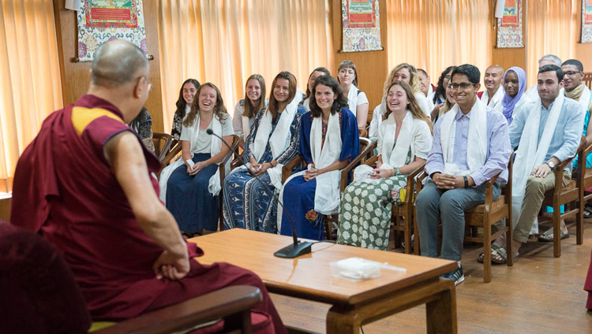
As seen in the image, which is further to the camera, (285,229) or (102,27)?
(102,27)

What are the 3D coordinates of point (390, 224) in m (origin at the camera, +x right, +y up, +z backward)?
(0.61, -0.38, -4.18)

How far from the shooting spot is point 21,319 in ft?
4.54

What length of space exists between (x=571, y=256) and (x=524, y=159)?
0.71m

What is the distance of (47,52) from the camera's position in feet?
18.0

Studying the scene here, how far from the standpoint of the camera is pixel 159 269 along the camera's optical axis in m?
1.84

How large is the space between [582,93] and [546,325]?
2590 mm

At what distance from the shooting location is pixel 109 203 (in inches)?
67.2

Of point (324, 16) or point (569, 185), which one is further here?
point (324, 16)

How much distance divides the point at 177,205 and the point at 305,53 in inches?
120

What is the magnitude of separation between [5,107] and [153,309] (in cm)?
420

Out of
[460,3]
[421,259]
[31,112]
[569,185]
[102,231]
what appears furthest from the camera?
[460,3]

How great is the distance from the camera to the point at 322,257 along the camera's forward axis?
2.45m

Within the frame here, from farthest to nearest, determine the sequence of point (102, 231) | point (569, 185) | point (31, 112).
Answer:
point (31, 112) > point (569, 185) > point (102, 231)

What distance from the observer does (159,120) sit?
20.1ft

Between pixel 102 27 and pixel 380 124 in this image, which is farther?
pixel 102 27

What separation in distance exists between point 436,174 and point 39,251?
2849 millimetres

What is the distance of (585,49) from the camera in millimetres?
12391

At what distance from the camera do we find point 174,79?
6.43 metres

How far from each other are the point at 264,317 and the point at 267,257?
1.92 feet

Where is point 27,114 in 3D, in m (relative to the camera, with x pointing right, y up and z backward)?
(-2.28, 0.45, -5.46)

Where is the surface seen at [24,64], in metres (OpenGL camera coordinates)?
(-2.28, 0.86, -5.39)

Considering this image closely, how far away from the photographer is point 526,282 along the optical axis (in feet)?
12.0
